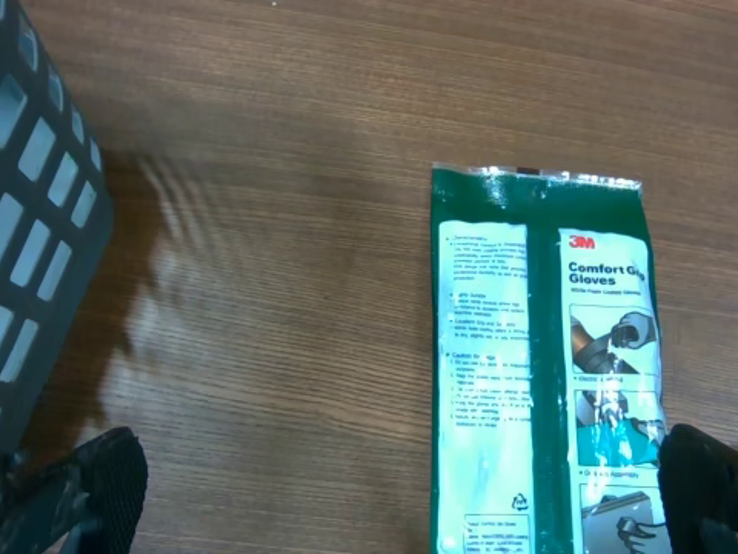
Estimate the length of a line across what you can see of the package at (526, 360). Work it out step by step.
Real size ≈ 12.3 cm
Endpoints: (435, 360), (658, 360)
Size in pixels = 658 - 435 = 223 px
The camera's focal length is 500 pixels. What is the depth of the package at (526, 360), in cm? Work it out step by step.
Depth = focal length · real size / size in pixels = 500 · 12.3 / 223 = 27.6 cm
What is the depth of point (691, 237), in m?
0.323
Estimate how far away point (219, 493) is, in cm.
24.5
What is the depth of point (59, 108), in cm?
19.8
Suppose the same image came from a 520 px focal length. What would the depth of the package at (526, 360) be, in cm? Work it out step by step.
Depth = focal length · real size / size in pixels = 520 · 12.3 / 223 = 28.7 cm
